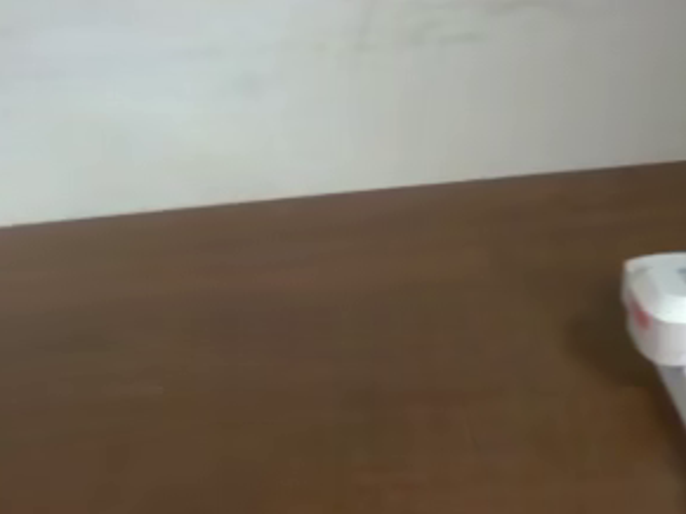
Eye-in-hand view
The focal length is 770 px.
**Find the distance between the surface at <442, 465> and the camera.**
About 34.4 cm.

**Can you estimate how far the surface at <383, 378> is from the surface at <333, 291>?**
9.8 cm

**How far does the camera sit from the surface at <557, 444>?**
Its depth is about 34.8 cm.

